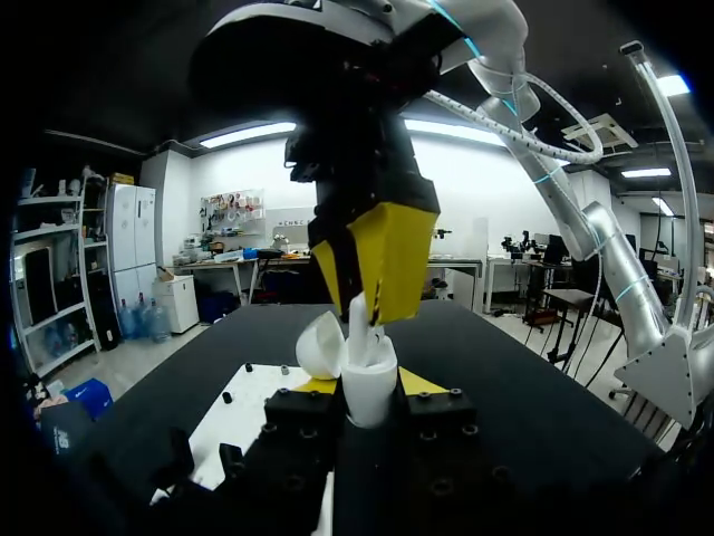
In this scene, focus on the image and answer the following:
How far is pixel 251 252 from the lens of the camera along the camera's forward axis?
253.5cm

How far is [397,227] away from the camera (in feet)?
0.243

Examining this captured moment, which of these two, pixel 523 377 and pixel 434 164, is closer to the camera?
pixel 523 377

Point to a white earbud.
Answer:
(359, 318)

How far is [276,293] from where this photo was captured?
2.537 meters

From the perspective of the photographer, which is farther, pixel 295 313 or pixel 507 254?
pixel 507 254

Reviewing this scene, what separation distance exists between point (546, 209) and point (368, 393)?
4469 mm

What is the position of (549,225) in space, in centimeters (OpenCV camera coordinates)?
(305.7, -97.9, 317.5)

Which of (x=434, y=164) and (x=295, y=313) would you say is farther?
(x=434, y=164)

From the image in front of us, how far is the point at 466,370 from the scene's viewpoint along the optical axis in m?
0.332

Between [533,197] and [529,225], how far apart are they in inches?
20.65

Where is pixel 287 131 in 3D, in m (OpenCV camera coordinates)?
(-1.160, -2.019, 2.548)

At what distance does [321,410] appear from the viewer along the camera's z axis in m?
0.064

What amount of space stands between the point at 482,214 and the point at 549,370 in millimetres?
3286

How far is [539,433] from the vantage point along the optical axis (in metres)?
0.171

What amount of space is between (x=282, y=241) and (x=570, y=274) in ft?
14.351

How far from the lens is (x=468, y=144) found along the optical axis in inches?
116.62

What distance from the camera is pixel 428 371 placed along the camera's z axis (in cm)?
33.6
